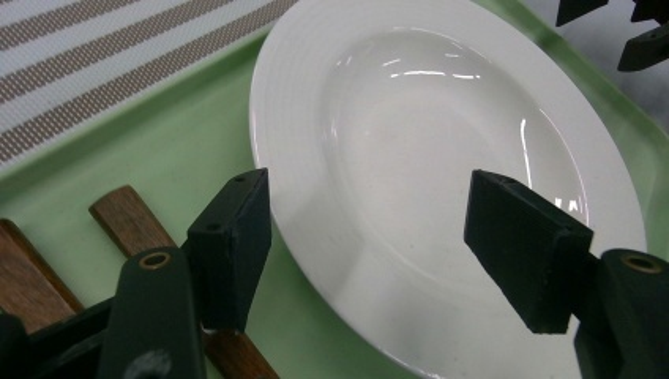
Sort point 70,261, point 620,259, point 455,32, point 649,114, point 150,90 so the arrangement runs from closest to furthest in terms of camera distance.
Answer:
point 620,259 < point 70,261 < point 150,90 < point 455,32 < point 649,114

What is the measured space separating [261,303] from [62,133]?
10.9 cm

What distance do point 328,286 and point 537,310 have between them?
2.41 inches

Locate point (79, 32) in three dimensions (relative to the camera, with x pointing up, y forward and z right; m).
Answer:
(0.075, 0.161, -0.121)

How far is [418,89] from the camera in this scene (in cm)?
20.8

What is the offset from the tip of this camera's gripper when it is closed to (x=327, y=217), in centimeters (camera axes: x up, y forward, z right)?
(-0.8, 1.9, -1.3)

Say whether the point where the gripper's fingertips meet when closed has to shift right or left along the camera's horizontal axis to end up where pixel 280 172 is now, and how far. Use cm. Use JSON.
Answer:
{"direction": "left", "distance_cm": 3.0}

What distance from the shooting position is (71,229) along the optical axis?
12.6 centimetres

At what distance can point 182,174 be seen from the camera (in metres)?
0.15

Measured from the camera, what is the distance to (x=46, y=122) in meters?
0.14

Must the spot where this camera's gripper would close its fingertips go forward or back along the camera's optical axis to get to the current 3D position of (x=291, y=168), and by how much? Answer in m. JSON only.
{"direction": "forward", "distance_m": 0.020}

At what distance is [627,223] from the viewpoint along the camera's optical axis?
0.595ft

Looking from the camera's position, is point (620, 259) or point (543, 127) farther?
point (543, 127)

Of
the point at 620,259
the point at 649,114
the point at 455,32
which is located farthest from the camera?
the point at 649,114

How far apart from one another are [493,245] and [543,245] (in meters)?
0.02

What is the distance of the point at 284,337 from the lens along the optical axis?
13.6 centimetres

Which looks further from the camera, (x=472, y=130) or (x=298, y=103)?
(x=472, y=130)

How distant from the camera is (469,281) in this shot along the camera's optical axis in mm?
165

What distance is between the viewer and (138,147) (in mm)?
146

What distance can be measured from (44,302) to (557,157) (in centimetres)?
24.9

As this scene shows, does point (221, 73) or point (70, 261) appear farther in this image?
point (221, 73)

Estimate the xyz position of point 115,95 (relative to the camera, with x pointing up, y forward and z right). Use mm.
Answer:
(43, 155, -100)

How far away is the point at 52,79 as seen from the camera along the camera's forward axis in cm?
14.8

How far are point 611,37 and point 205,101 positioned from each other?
1.321ft

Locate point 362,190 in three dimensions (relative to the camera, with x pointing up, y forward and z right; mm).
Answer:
(0, 174, 14)

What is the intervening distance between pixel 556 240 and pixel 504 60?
0.588 feet

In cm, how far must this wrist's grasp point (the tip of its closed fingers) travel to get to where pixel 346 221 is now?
2.7
